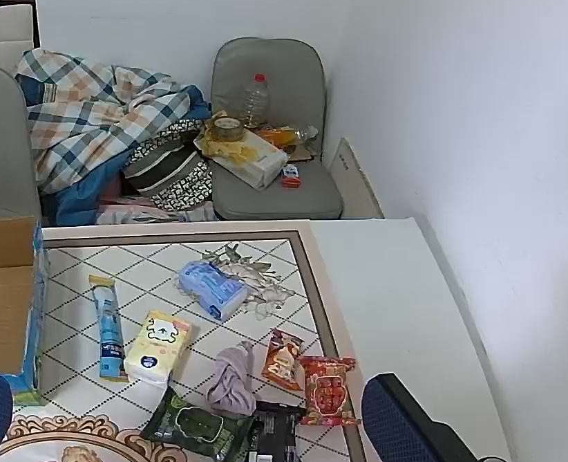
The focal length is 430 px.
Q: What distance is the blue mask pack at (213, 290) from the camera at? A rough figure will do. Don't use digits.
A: sixty-two centimetres
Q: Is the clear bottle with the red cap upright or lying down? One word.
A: upright
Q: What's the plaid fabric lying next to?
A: the grey chair with the bottle
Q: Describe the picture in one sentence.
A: Assorted small packets and a crumpled cloth are spread on a patterned tabletop, with a cluttered grey chair and a heap of fabrics behind it against a white wall.
